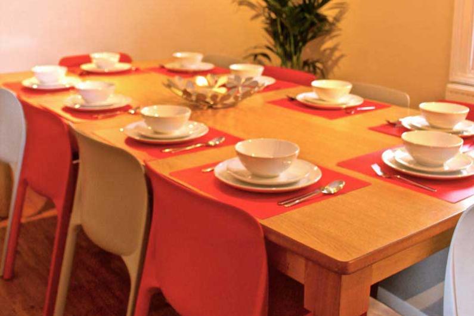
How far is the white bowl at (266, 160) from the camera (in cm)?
146.2
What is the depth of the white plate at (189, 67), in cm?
318.2
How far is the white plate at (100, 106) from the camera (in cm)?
233.3
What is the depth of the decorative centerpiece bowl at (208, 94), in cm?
234.8
